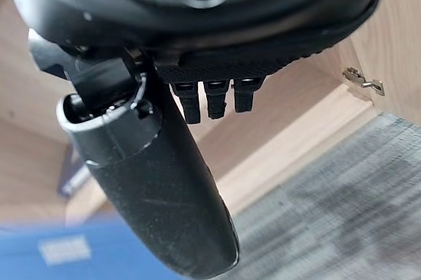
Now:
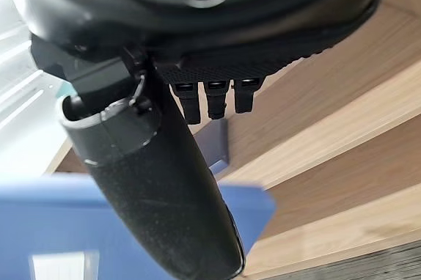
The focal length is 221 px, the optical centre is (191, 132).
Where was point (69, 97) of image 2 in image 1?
on the gripper
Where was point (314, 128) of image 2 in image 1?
hidden
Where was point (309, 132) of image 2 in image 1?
hidden
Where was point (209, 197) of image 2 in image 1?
on the gripper
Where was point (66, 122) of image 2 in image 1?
on the gripper
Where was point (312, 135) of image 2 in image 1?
hidden
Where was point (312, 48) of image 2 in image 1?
on the gripper
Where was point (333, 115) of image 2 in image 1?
hidden
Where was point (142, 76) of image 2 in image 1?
on the gripper
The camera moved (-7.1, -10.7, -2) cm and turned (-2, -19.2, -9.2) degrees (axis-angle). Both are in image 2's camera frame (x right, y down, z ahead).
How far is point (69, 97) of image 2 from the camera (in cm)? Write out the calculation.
Match in image 1: it moves with the camera, so can't triangulate
Depth ≈ 5.7 cm
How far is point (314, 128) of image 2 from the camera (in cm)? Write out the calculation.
Match in image 1: hidden, so can't triangulate
Depth ≈ 42.4 cm
